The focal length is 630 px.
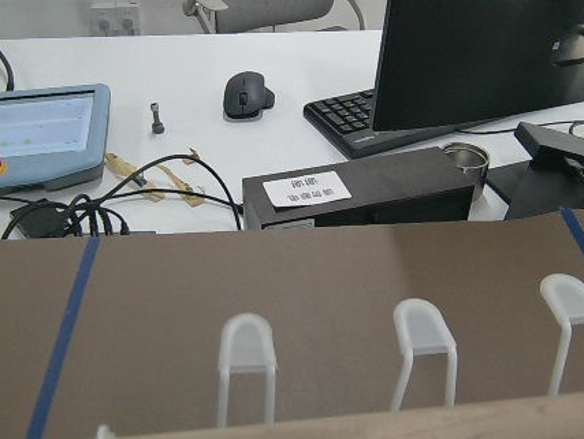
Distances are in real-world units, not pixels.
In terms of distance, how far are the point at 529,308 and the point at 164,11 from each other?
215.8 centimetres

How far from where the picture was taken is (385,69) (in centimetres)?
55.4

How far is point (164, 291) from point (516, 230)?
0.959 feet

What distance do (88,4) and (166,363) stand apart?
2.164 metres

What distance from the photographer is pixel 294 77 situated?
993 mm

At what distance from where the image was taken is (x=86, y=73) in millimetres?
998

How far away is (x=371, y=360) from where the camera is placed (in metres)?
0.427

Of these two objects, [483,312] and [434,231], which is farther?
[434,231]

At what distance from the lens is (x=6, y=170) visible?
72.6cm

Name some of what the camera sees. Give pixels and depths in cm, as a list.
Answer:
- wooden dowel (393, 432): 18.6 cm

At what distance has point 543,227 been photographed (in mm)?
535

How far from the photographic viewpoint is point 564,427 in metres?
0.190

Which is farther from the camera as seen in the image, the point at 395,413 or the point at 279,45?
the point at 279,45

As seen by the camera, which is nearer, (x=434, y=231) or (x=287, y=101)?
(x=434, y=231)

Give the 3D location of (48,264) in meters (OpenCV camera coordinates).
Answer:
(-0.191, 0.035, 0.497)

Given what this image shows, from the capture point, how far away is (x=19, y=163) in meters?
0.743

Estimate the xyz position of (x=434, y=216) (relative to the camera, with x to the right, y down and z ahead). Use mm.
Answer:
(147, -3, 655)

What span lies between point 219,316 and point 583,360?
0.815 ft
